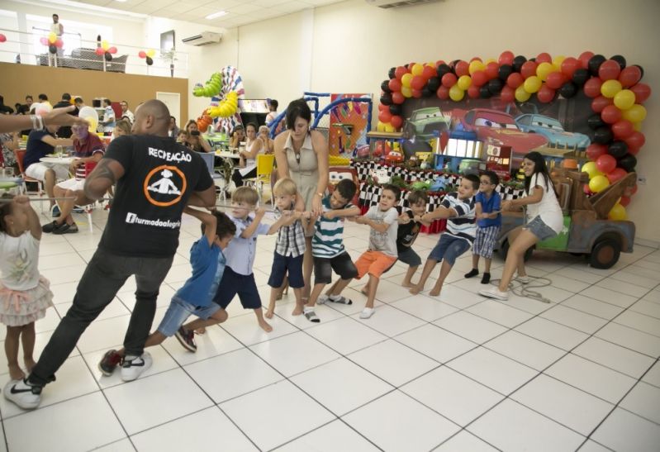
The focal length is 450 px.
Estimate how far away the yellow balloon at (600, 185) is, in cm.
599.6
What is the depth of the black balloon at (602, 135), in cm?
610.9
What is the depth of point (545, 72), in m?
6.47
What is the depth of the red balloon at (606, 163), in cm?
603.5
